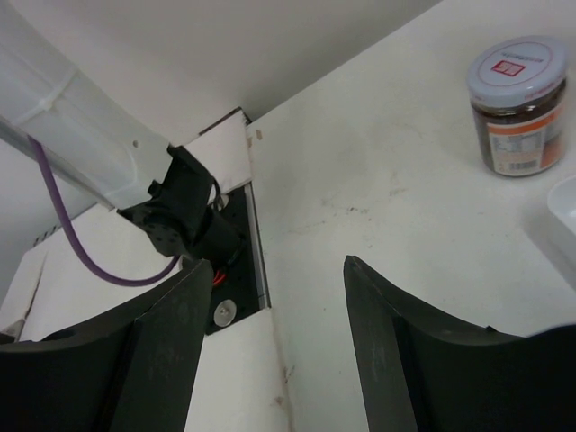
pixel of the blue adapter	blue adapter not visible
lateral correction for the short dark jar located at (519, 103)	right by 16.3 centimetres
